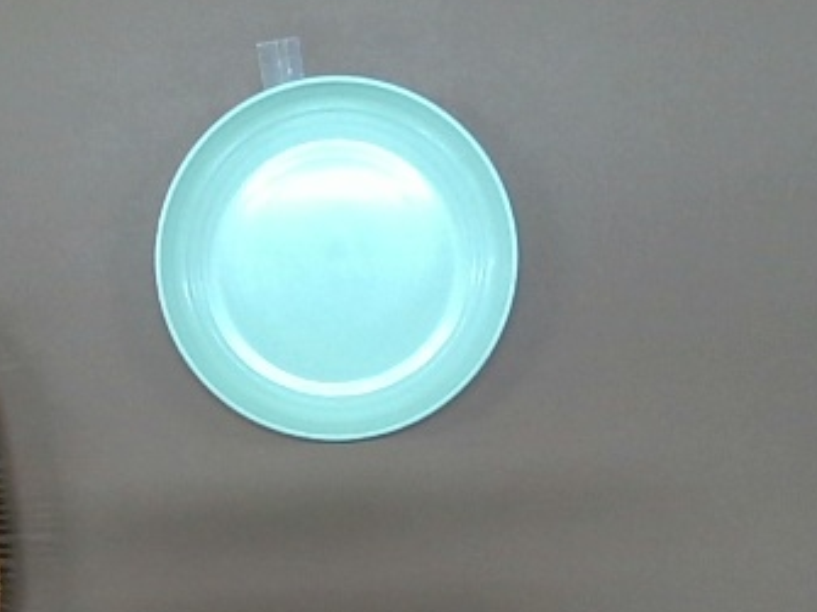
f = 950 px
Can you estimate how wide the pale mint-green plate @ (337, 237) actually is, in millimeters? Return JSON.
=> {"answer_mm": 197}
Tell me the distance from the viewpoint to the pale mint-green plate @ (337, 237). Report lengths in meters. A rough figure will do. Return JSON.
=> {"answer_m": 0.53}
